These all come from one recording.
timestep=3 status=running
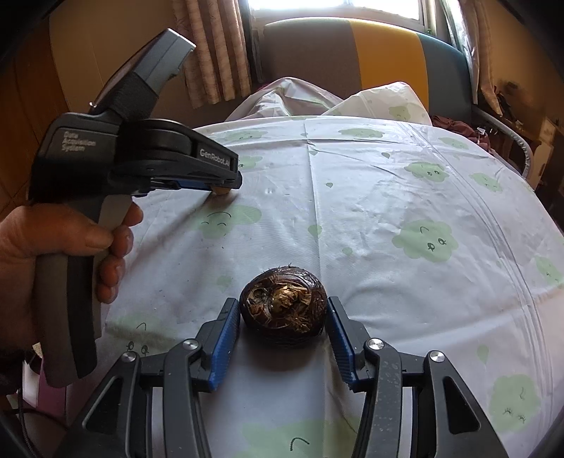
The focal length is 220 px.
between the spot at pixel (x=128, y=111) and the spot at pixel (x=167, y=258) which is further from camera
spot at pixel (x=167, y=258)

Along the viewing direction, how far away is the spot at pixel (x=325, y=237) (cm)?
15.8

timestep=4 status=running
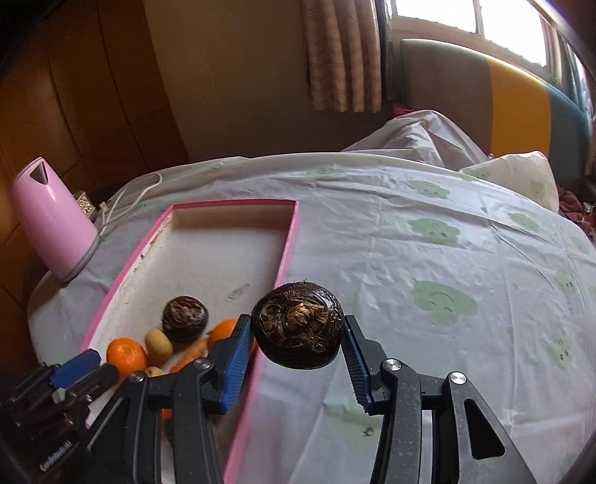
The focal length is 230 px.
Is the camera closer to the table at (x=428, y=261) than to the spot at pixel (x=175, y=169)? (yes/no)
yes

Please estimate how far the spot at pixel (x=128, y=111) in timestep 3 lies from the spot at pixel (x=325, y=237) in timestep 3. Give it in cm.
14.7

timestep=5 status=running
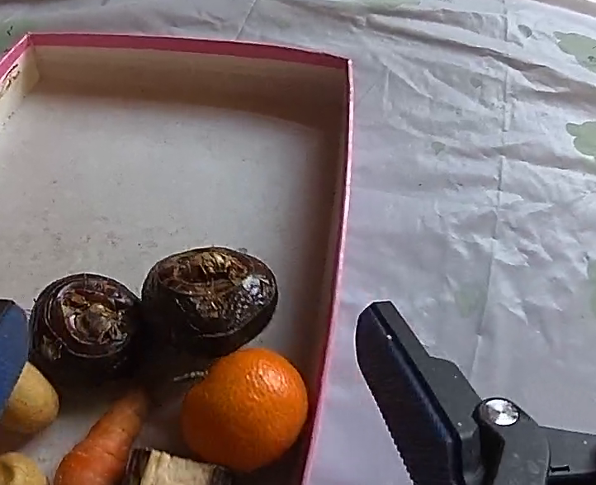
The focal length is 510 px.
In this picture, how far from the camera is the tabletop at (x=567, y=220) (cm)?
22.4

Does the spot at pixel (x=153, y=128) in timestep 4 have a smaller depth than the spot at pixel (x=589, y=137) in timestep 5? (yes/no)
no

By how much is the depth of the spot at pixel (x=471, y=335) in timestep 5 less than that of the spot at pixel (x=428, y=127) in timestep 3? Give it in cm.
10.9

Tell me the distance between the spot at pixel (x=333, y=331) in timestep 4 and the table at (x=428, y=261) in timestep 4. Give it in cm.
16.2

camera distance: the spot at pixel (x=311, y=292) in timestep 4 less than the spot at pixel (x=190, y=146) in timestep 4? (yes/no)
yes

